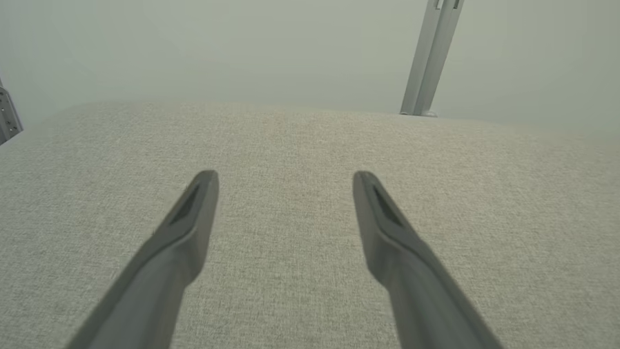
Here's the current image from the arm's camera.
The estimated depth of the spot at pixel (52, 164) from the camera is 0.29 m.
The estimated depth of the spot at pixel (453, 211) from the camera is 0.28 m.
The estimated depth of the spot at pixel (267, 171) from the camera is 0.30 m.
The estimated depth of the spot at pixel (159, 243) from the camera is 0.08 m.
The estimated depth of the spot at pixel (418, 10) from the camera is 0.64 m.
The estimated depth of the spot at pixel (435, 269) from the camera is 0.08 m.
